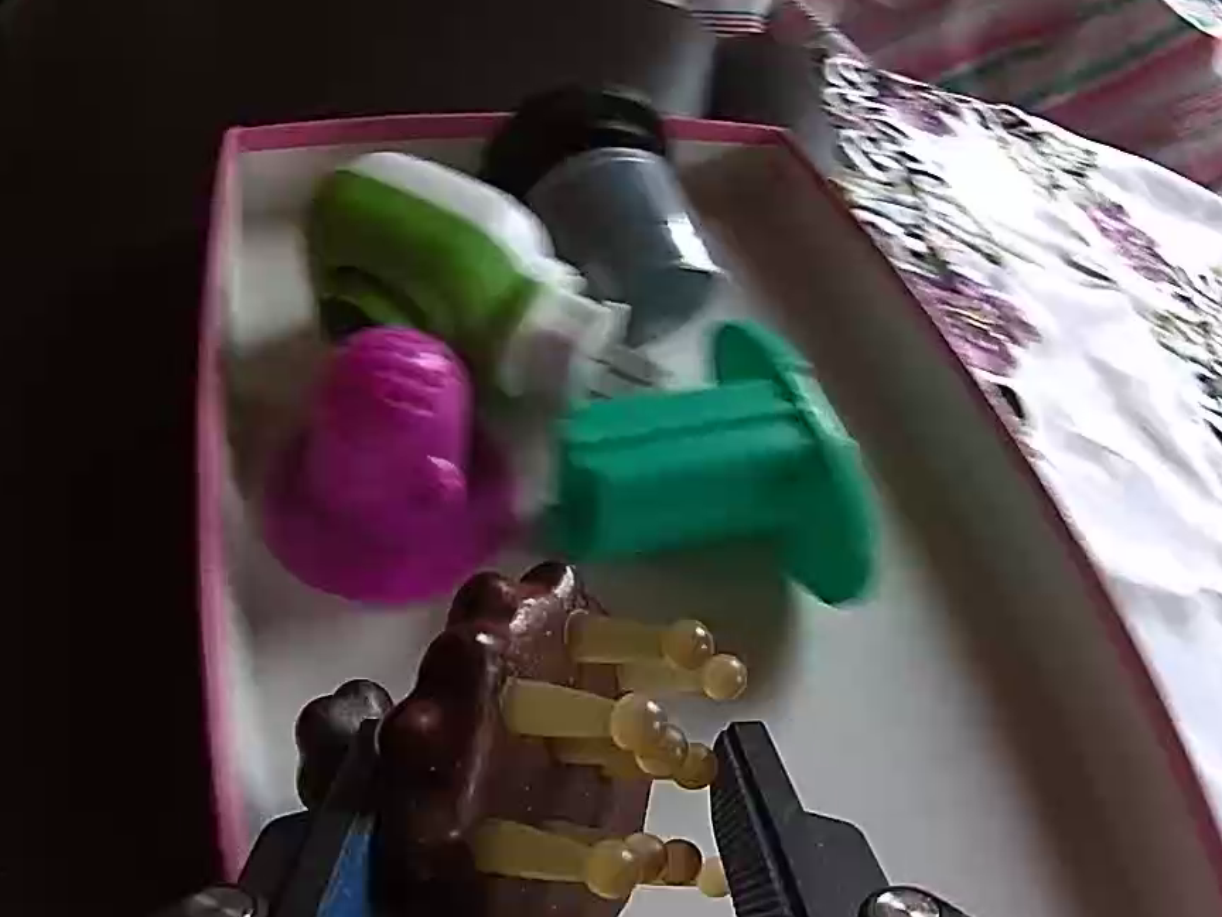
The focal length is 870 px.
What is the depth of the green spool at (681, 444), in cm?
18.2
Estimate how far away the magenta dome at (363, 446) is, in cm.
18.2
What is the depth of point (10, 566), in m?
0.174
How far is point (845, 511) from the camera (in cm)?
17.3
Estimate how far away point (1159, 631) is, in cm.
22.0
